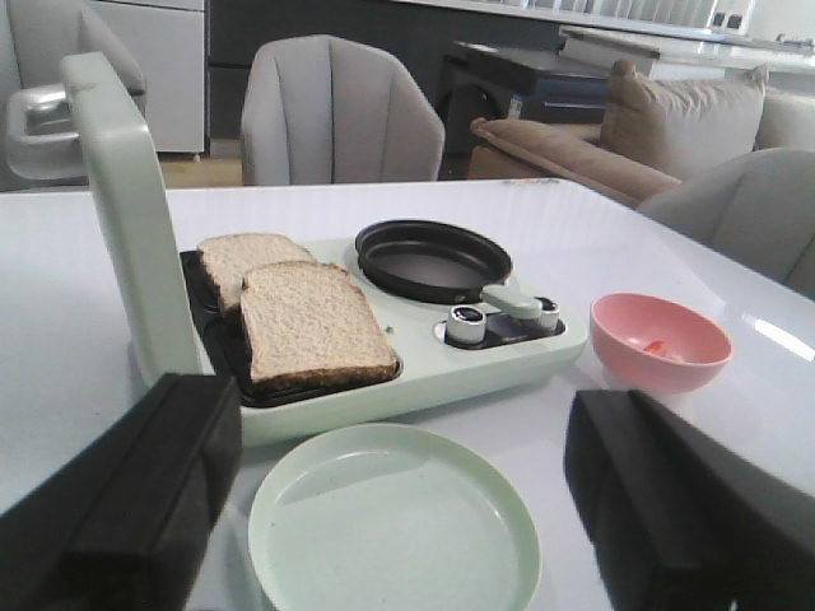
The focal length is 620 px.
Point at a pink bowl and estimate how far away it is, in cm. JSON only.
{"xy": [664, 359], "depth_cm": 55.4}
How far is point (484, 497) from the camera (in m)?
0.446
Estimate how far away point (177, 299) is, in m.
0.347
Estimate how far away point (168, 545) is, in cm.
7.4
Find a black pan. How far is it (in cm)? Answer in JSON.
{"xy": [428, 261], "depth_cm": 67.7}
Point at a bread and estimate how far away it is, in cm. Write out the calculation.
Position in the image: (315, 336)
Edge pixels: (245, 329), (374, 319)
Apparent size = √((374 - 245)² + (329 - 319)²) = 129 px
True size ≈ 10.3 cm
Distance from the camera = focal length · true size / apparent size = 620 · 10.3 / 129 = 49.5 cm
